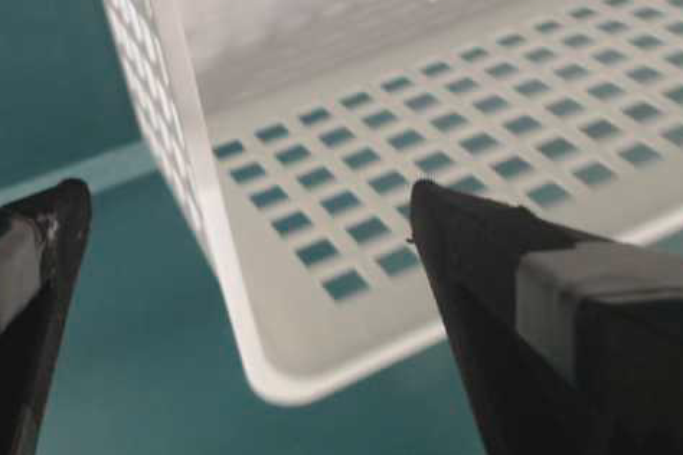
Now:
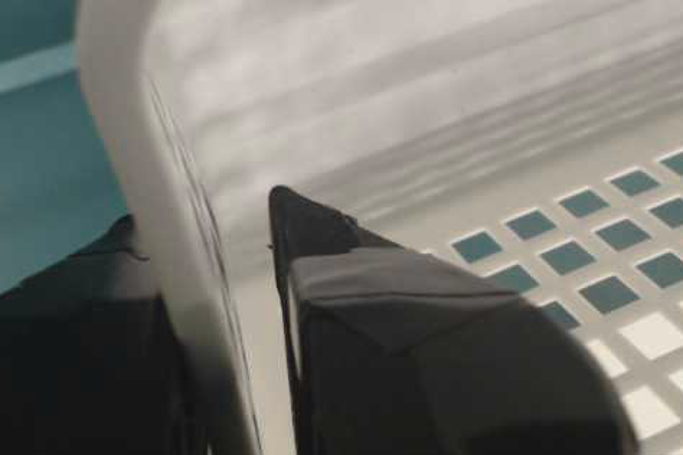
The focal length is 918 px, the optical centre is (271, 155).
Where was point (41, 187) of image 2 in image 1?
[160, 303]
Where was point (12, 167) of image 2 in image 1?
[127, 279]
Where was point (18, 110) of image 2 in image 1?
[141, 206]
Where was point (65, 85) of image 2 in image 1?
hidden
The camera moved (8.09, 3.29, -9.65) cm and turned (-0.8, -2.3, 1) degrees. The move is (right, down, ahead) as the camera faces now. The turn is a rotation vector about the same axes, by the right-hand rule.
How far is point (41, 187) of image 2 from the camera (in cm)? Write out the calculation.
In image 1: (160, 303)
Lens distortion: small
Corrected for the turn = (160, 303) rotated by (0.8, 2.3, -1) degrees = (200, 291)
Shift in x = 200 - 41 = 159 px
Pixels from centre = 200 - 271 = -71 px
Depth = (focal length × move right - pixels from centre × move ahead) / shift = (918 × 8.09 - (-71) × (-9.65)) / 159 = (7426.62 - 685.15) / 159 = 6741.47 / 159 = 42.4 cm
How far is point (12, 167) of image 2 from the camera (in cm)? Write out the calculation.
In image 1: (127, 279)
Lens distortion: small
Corrected for the turn = (127, 279) rotated by (0.8, 2.3, -1) degrees = (167, 267)
Shift in x = 167 - 12 = 155 px
Pixels from centre = 167 - 271 = -104 px
Depth = (focal length × move right - pixels from centre × move ahead) / shift = (918 × 8.09 - (-104) × (-9.65)) / 155 = (7426.62 - 1003.6) / 155 = 6423.02 / 155 = 41.4 cm
